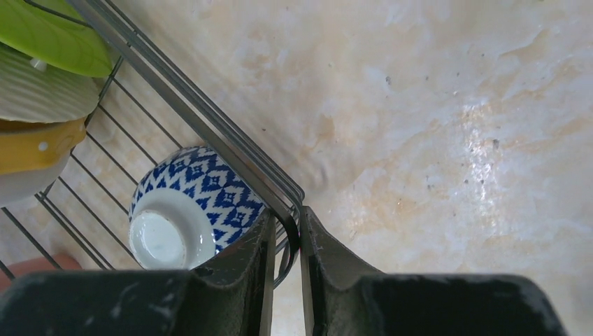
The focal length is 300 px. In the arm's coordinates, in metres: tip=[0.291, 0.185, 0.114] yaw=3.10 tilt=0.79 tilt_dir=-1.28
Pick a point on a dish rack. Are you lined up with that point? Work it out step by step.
Dish rack: at (289, 197)
Spot straight below the gripper: (329, 180)
Offset right in the picture: about -0.030 m
Offset up in the picture: about -0.014 m
Picture right, in the arm's axes = (cos(yaw), sin(yaw)) = (cos(3.10), sin(3.10)) = (-0.999, 0.042)
Picture up, in the arm's axes = (-sin(yaw), cos(yaw)) = (-0.042, -0.999)
Move = offset right * picture right + offset up * picture up = -0.030 * (-0.999, 0.042) + (-0.014) * (-0.042, -0.999) = (0.031, 0.013) m
Goal = tip + move = (0.291, 0.185) + (0.031, 0.013) = (0.322, 0.198) m
Distance to move = sqrt(0.031^2 + 0.013^2) = 0.034 m
Lined up (within 0.02 m)? 0.034 >= 0.02, so no
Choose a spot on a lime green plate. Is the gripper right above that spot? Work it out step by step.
Lime green plate: at (60, 42)
Spot straight below the gripper: (329, 180)
Offset right in the picture: about -0.166 m
Offset up in the picture: about 0.097 m
Picture right, in the arm's axes = (cos(yaw), sin(yaw)) = (cos(3.10), sin(3.10)) = (-0.999, 0.042)
Picture up, in the arm's axes = (-sin(yaw), cos(yaw)) = (-0.042, -0.999)
Move = offset right * picture right + offset up * picture up = -0.166 * (-0.999, 0.042) + 0.097 * (-0.042, -0.999) = (0.162, -0.104) m
Goal = tip + move = (0.291, 0.185) + (0.162, -0.104) = (0.453, 0.081) m
Distance to move = sqrt(0.162^2 + (-0.104)^2) = 0.193 m
Lined up (within 0.02 m)? 0.193 >= 0.02, so no
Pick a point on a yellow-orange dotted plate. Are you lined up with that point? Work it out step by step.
Yellow-orange dotted plate: at (36, 143)
Spot straight below the gripper: (329, 180)
Offset right in the picture: about -0.182 m
Offset up in the picture: about 0.029 m
Picture right, in the arm's axes = (cos(yaw), sin(yaw)) = (cos(3.10), sin(3.10)) = (-0.999, 0.042)
Picture up, in the arm's axes = (-sin(yaw), cos(yaw)) = (-0.042, -0.999)
Move = offset right * picture right + offset up * picture up = -0.182 * (-0.999, 0.042) + 0.029 * (-0.042, -0.999) = (0.181, -0.037) m
Goal = tip + move = (0.291, 0.185) + (0.181, -0.037) = (0.472, 0.148) m
Distance to move = sqrt(0.181^2 + (-0.037)^2) = 0.185 m
Lined up (within 0.02 m)? 0.185 >= 0.02, so no
